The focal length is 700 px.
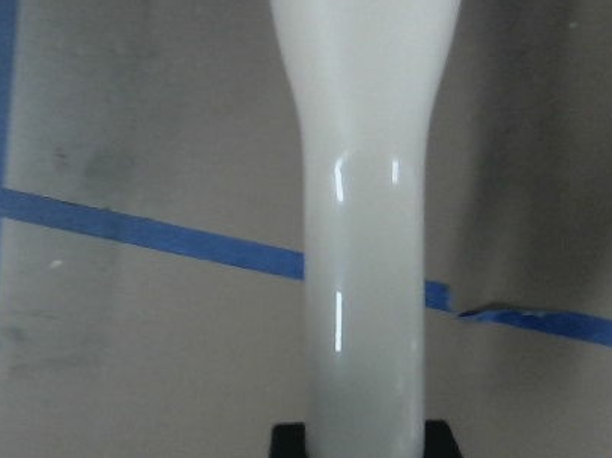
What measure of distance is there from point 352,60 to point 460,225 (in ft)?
0.377

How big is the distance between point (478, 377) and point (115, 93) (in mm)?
156

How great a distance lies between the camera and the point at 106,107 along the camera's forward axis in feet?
0.695

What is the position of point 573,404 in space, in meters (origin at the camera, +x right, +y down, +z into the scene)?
(0.097, 0.063, 0.251)

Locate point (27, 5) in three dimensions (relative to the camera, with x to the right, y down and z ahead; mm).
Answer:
(-81, -65, 201)

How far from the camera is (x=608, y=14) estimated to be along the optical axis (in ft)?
0.663

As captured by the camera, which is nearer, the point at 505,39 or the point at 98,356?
the point at 505,39

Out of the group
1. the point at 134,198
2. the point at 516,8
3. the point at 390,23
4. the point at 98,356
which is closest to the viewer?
the point at 390,23

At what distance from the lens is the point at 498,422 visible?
25.4 cm

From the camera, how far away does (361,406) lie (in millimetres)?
134

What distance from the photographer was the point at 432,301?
0.236 meters

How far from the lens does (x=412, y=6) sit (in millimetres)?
123

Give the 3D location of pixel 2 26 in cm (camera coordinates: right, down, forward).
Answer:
(-8.9, -6.0, 20.3)

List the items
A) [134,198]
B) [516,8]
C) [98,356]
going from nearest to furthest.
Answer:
1. [516,8]
2. [134,198]
3. [98,356]

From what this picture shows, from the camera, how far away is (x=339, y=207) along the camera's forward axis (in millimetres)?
129

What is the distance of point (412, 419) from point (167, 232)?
11.8 centimetres

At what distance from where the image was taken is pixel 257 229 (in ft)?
0.743

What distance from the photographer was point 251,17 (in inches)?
7.97

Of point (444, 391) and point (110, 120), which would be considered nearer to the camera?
point (110, 120)

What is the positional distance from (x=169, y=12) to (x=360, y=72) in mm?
99

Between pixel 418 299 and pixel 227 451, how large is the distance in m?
0.150

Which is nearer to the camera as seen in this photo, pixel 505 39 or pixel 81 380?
pixel 505 39

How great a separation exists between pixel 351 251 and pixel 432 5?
4.7 centimetres
